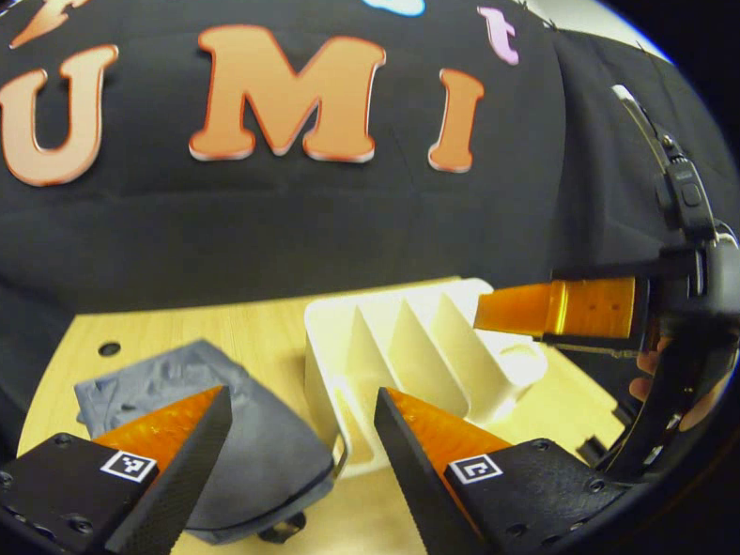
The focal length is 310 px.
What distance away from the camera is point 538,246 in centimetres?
92.8

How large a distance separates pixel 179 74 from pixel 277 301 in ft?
2.025

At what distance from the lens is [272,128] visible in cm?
46.2

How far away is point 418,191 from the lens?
705 millimetres

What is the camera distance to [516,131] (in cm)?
69.9

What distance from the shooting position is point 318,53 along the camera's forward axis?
0.403 metres

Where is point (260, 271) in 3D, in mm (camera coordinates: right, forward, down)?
(-250, 654, -14)

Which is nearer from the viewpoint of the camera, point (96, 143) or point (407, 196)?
point (96, 143)

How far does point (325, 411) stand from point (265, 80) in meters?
0.601

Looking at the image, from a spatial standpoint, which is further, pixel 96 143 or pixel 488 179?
pixel 488 179

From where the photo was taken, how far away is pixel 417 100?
0.549 meters

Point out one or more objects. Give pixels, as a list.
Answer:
- bookshelf (406,350)
- grey schoolbag (256,454)

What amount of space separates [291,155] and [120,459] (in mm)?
578

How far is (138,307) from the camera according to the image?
555 millimetres

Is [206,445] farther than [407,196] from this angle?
No

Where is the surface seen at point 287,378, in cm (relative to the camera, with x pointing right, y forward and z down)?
(-14.2, 50.2, 21.1)

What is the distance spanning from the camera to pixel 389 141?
0.590 meters

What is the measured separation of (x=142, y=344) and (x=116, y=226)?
289 mm
